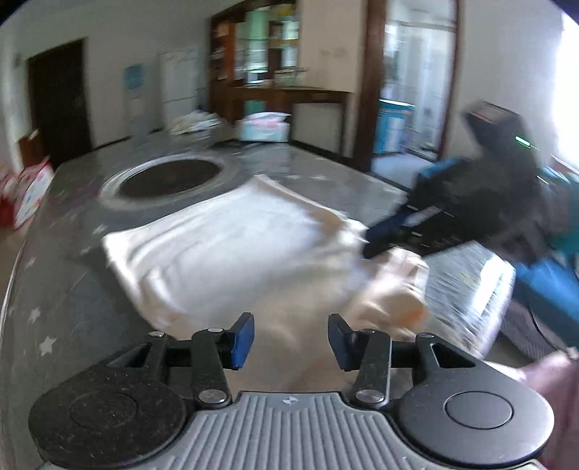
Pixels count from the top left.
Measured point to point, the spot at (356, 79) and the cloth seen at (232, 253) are 90.6 inches apart.
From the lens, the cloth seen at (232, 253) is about 12.0 inches away.
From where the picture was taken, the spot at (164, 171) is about 22.0 inches away.
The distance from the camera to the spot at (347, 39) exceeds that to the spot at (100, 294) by 60.0 inches.
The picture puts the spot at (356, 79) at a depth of 75.8 inches.
